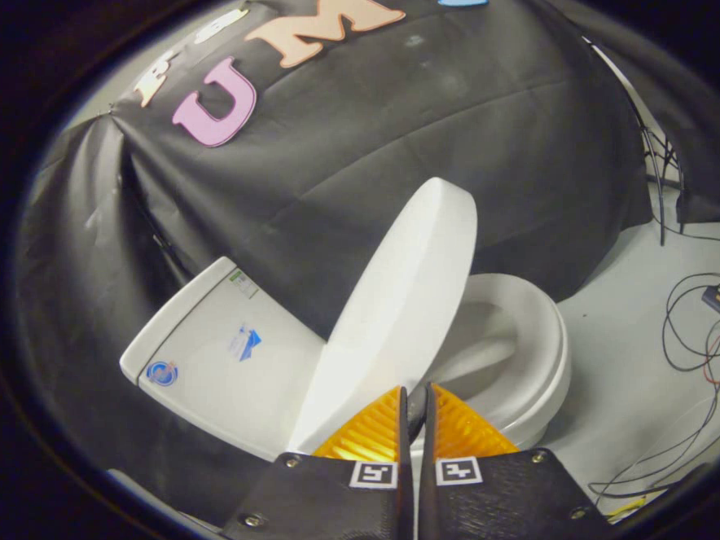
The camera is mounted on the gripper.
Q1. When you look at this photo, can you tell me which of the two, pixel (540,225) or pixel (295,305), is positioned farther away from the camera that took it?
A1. Of pixel (540,225) and pixel (295,305), the one with the larger depth is pixel (295,305).

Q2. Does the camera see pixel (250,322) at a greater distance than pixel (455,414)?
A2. Yes

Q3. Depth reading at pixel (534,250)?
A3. The camera sees pixel (534,250) at a depth of 64.1 centimeters.

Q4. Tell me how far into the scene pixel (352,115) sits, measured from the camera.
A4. The distance from the camera to pixel (352,115) is 59.4 centimeters.

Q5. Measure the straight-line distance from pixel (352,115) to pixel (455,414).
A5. The direct distance between pixel (352,115) and pixel (455,414) works out to 73.8 centimeters.

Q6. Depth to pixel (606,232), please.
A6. Looking through the camera, pixel (606,232) is about 56.0 centimeters away.

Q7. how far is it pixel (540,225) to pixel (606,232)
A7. The 3D distance between pixel (540,225) and pixel (606,232) comes to 26.8 centimeters.

